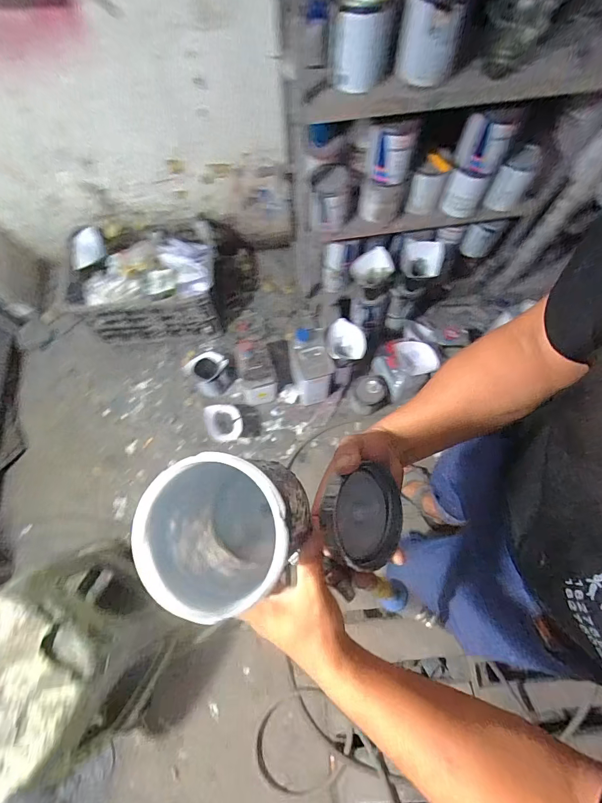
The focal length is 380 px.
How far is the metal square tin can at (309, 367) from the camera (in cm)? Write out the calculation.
Edges: (305, 329), (317, 404)
Actual size ≈ 26.2 cm
Apparent size = √((317 − 305)² + (404 − 329)²) = 76 px
Depth = focal length × actual size ÷ apparent size = 380 × 26.2 ÷ 76 = 131.0 cm
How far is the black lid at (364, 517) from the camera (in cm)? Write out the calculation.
Edges: (368, 462), (368, 571)
Actual size ≈ 10.5 cm
Apparent size = 571 − 462 = 109 px
Depth = focal length × actual size ÷ apparent size = 380 × 10.5 ÷ 109 = 36.6 cm
